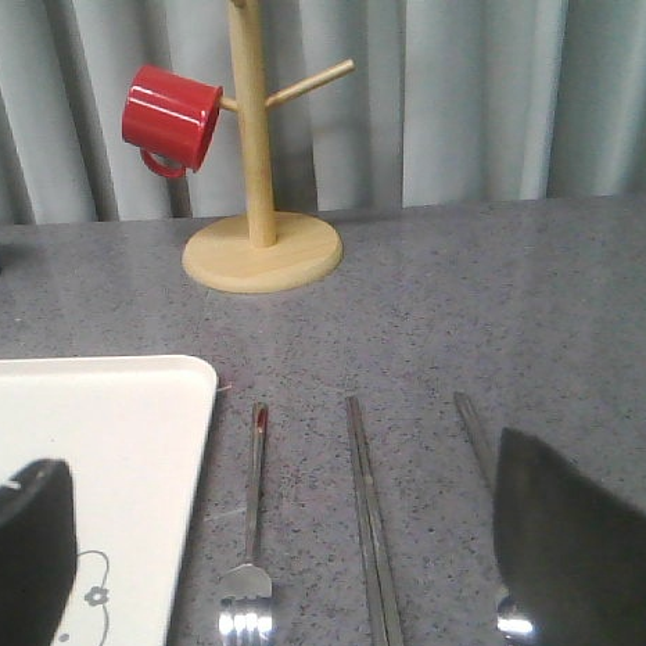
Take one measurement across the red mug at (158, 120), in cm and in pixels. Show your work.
True size ≈ 7.3 cm
Opposite edges: (124, 110), (211, 137)
Size in pixels = √((211 - 124)² + (137 - 110)²) = 91 px
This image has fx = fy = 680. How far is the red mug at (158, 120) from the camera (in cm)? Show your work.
Distance from the camera = focal length · true size / size in pixels = 680 · 7.3 / 91 = 54.5 cm
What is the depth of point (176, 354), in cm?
51.4
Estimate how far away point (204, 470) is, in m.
0.406
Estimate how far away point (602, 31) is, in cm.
63.6
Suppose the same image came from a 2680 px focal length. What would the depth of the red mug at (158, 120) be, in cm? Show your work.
Distance from the camera = focal length · true size / size in pixels = 2680 · 7.3 / 91 = 215.0 cm
